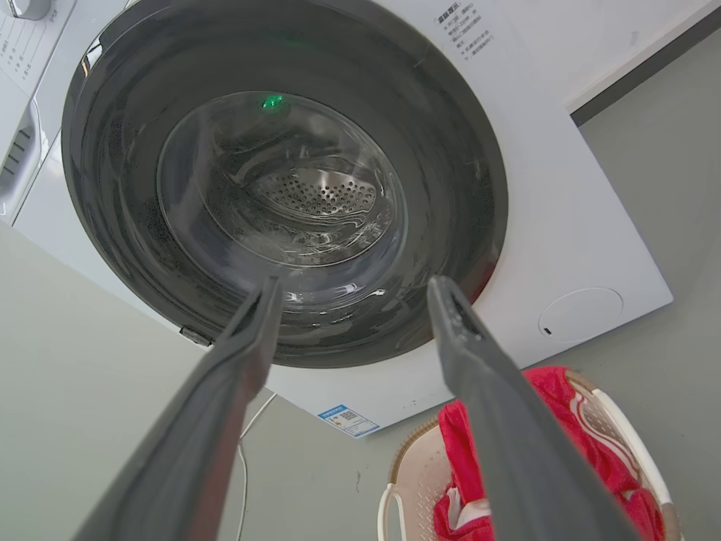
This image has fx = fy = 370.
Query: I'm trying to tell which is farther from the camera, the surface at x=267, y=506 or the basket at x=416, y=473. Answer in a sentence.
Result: Of the surface at x=267, y=506 and the basket at x=416, y=473, the more remote from the camera is the surface at x=267, y=506.
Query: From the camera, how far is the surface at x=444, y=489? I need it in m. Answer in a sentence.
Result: The distance between the lens and the surface at x=444, y=489 is 0.573 meters.
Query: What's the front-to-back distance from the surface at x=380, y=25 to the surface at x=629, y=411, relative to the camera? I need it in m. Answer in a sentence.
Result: Depth-wise, the surface at x=629, y=411 exceeds the surface at x=380, y=25 by 0.230 meters.
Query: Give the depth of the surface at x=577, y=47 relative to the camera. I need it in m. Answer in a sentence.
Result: The distance from the camera to the surface at x=577, y=47 is 0.864 meters.
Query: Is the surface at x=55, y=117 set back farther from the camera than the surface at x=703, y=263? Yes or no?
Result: no
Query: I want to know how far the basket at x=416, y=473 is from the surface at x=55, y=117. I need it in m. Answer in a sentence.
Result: The estimated distance from the surface at x=55, y=117 to the basket at x=416, y=473 is 0.656 meters.
